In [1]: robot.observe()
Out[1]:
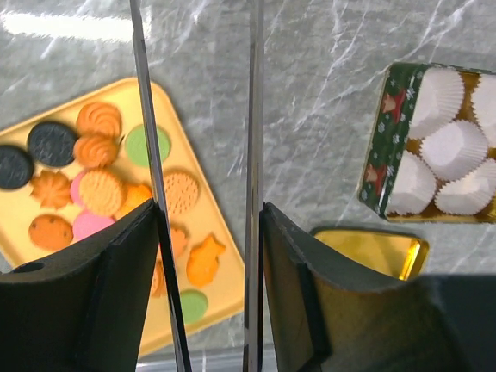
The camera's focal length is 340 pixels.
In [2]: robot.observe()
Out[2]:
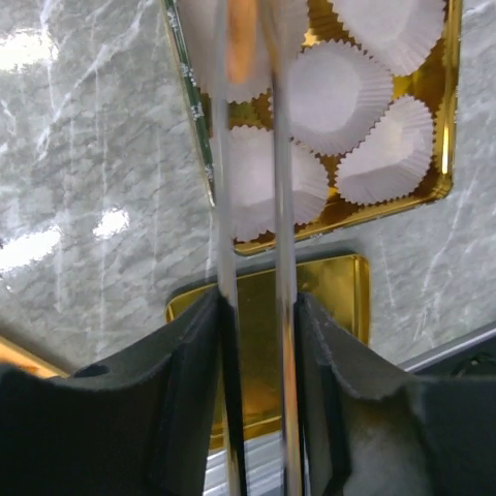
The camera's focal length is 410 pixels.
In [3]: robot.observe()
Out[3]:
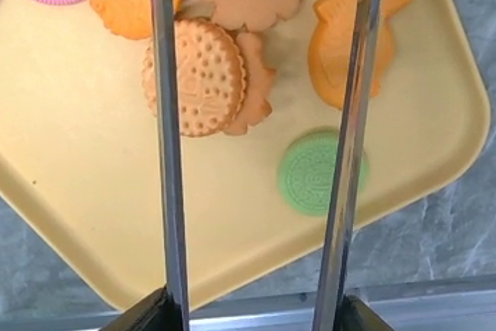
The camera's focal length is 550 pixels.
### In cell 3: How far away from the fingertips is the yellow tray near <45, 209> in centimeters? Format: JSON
{"answer_cm": 17.2}

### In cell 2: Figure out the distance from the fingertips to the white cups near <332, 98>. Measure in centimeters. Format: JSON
{"answer_cm": 17.3}

